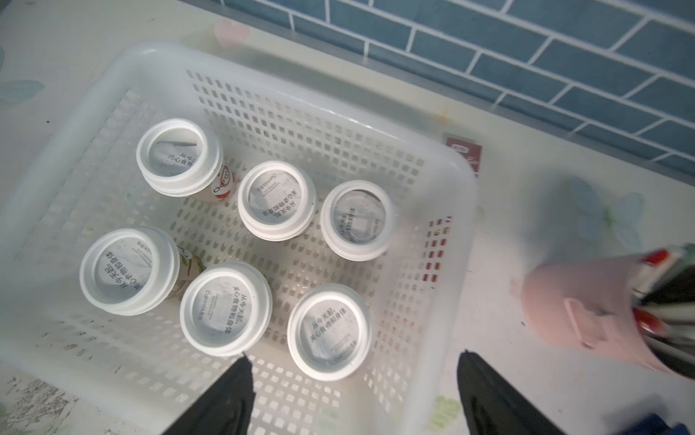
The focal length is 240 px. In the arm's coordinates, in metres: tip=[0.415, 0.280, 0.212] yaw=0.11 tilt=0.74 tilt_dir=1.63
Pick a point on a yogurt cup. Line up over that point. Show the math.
Yogurt cup: at (228, 298)
Where the gripper would land: (345, 328)
Offset right in the image ≈ -0.100 m
Offset up in the image ≈ 0.022 m
Image right, in the arm's axes = (cos(yaw), sin(yaw)) = (cos(0.11), sin(0.11)) = (0.994, 0.110)
Image up, in the arm's axes = (-sin(yaw), cos(yaw)) = (-0.110, 0.994)
Move = offset right × image right + offset up × image up = -0.100 × (0.994, 0.110) + 0.022 × (-0.110, 0.994) = (-0.102, 0.011) m
New position = tip + move = (0.415, 0.280) + (-0.102, 0.011) = (0.313, 0.291) m
Length of the move = √((-0.102)² + 0.011²) = 0.103 m
Lined up before the move (within 0.02 m)? 0.103 ≥ 0.02, so no
